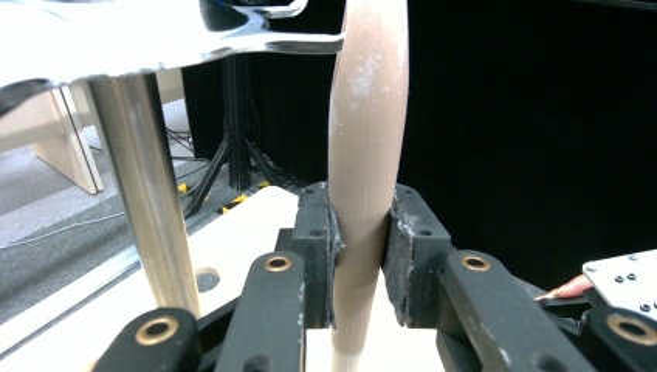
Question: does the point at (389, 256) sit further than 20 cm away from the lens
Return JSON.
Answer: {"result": false}

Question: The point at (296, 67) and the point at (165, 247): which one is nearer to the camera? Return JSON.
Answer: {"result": "point at (165, 247)"}

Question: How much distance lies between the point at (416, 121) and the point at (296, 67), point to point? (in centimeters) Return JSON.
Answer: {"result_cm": 50.7}

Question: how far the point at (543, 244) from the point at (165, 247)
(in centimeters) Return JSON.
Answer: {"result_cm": 111.6}

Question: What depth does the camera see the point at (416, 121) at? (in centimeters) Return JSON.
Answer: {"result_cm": 105.0}

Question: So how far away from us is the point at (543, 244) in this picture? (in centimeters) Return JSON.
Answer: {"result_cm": 98.5}

